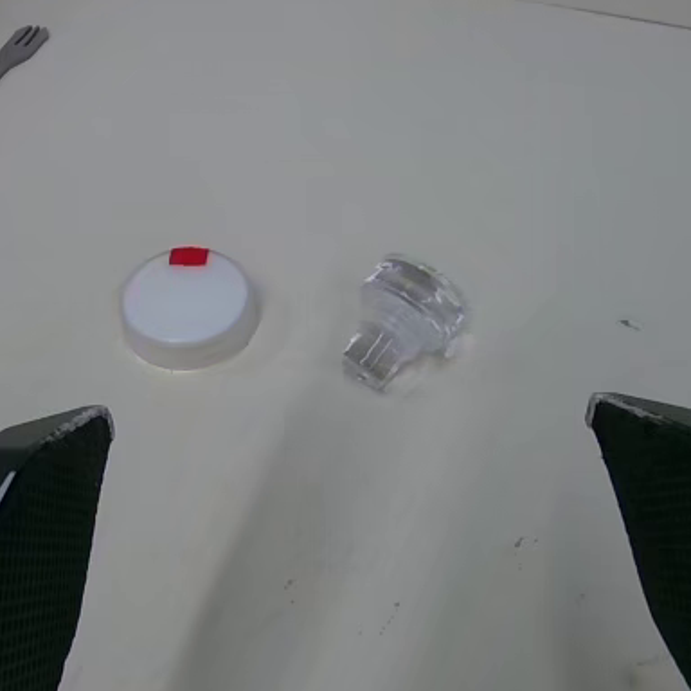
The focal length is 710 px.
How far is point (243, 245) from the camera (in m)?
0.236
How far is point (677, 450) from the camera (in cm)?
7.9
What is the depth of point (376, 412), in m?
0.194
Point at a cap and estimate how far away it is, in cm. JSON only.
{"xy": [189, 303], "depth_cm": 20.8}
